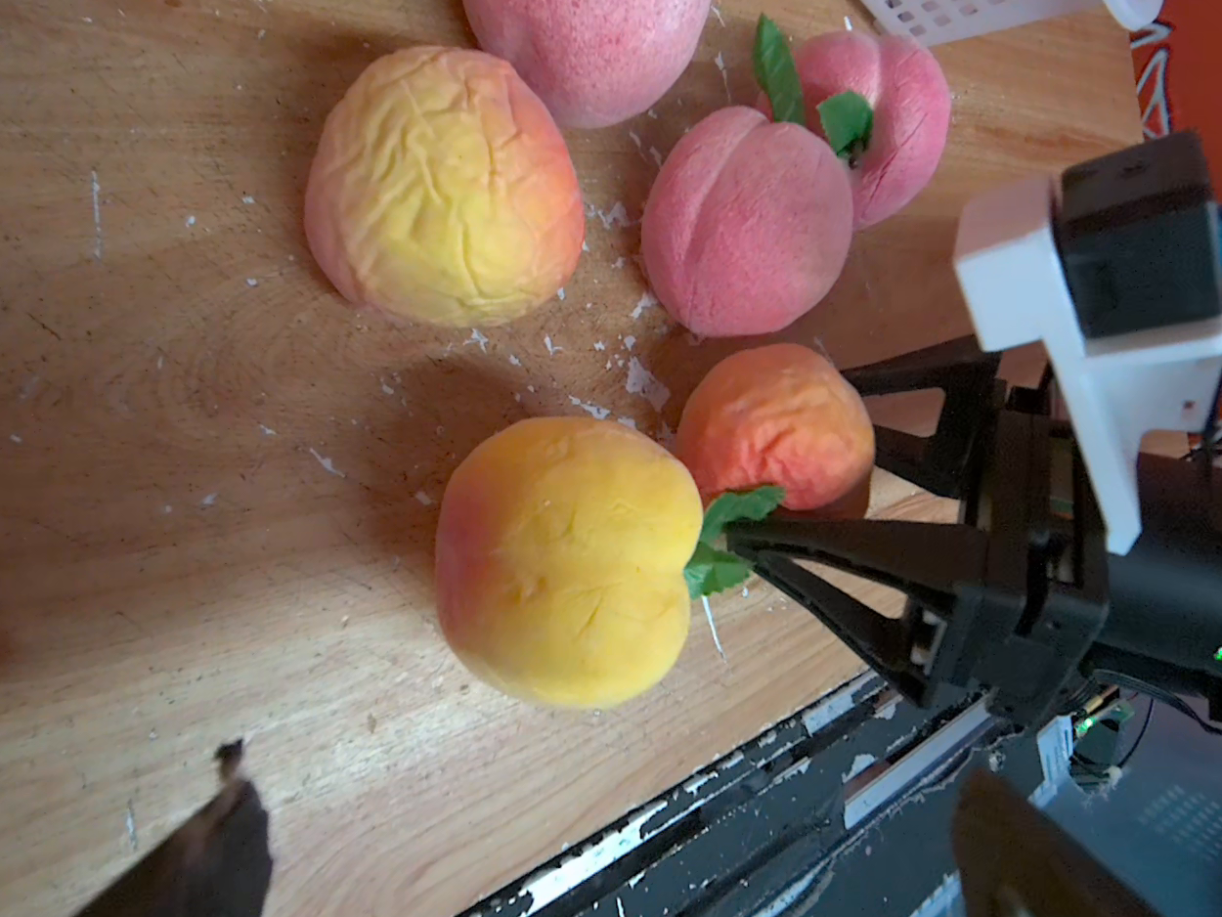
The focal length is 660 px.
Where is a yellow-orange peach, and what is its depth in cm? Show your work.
Location: (777, 426)
Opposite edges: (681, 414), (873, 435)
Size in the image = √((873 − 681)² + (435 − 414)²) = 193 px
Physical size ≈ 6.1 cm
Depth = focal length × physical size ÷ size in the image = 660 × 6.1 ÷ 193 = 20.9 cm
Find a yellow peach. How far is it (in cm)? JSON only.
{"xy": [569, 528], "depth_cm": 16.0}
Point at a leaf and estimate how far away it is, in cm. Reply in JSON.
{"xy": [777, 76], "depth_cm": 23.0}
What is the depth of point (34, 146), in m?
0.163
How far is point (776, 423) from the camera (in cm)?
20.5
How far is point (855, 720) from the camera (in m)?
0.317
